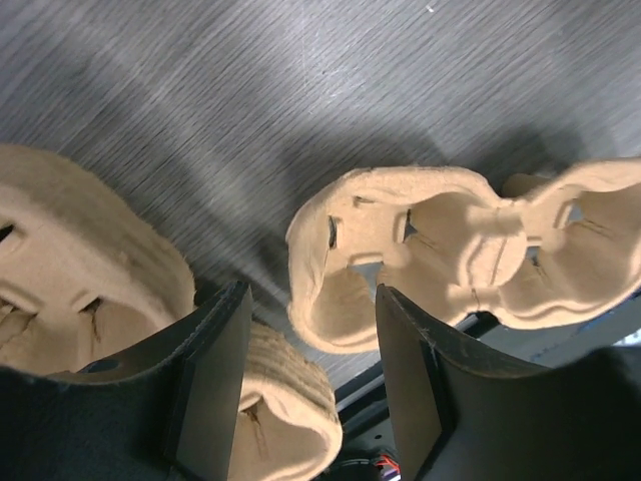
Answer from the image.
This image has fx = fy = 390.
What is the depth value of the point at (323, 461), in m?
Around 0.200 meters.

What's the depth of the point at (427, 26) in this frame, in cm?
Somewhere near 17.3 centimeters.

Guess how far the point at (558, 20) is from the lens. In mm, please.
It's about 183 millimeters away.

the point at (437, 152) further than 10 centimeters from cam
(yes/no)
Yes.

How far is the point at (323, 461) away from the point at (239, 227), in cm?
I get 12.8 centimeters.

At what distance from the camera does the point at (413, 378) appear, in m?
It's 0.093 meters away.

